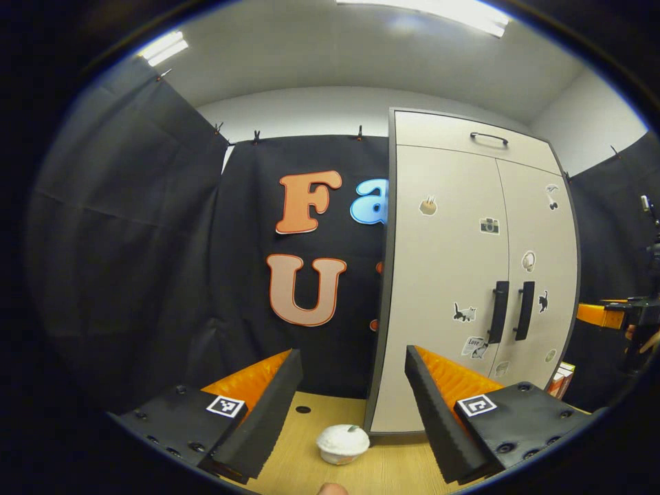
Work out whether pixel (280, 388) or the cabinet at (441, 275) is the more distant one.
cabinet at (441, 275)
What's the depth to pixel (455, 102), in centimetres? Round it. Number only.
125
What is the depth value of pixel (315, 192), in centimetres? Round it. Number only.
95
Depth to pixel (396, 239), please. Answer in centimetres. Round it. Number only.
42
